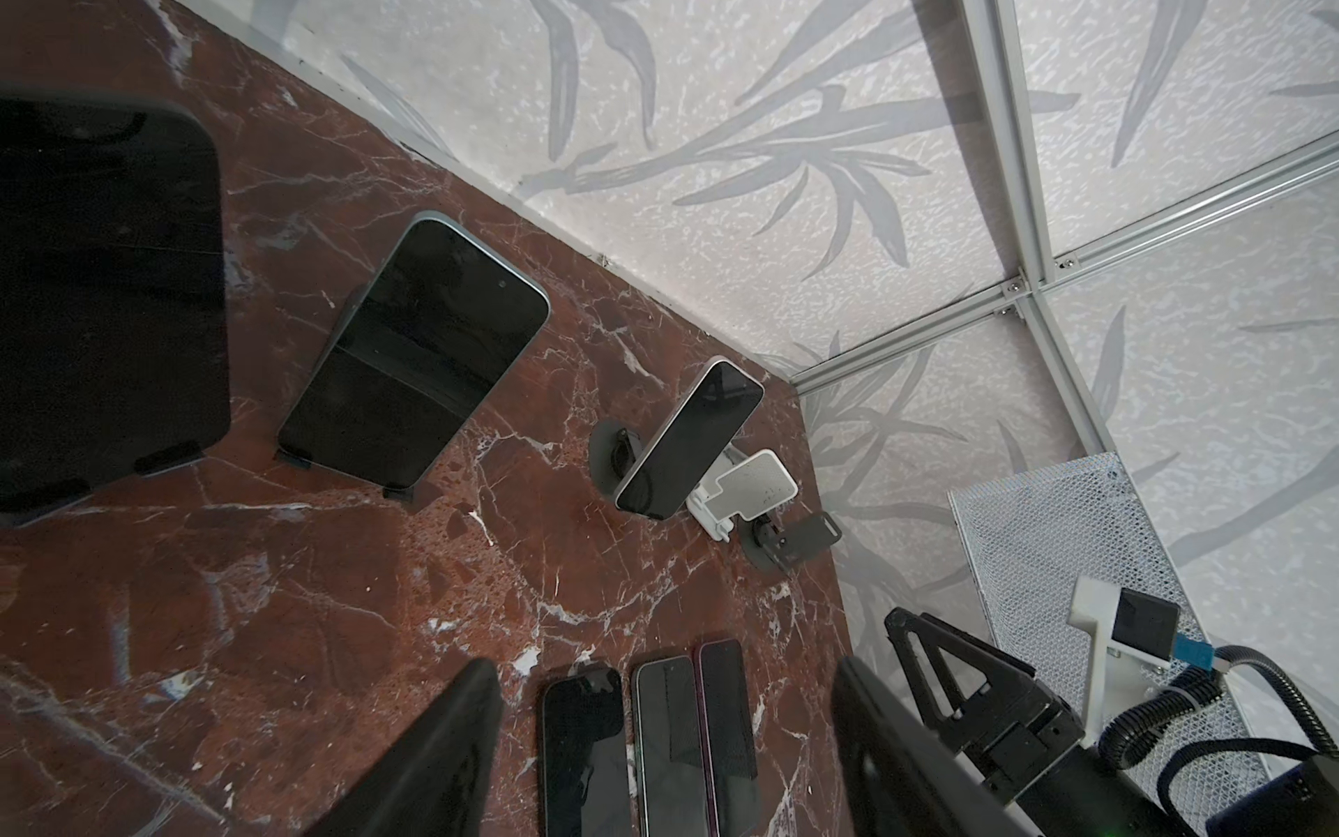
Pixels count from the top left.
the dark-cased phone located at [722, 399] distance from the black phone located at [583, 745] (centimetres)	25.6
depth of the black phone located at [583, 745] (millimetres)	327
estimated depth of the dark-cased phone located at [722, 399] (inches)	15.0
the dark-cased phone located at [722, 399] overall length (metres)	0.145
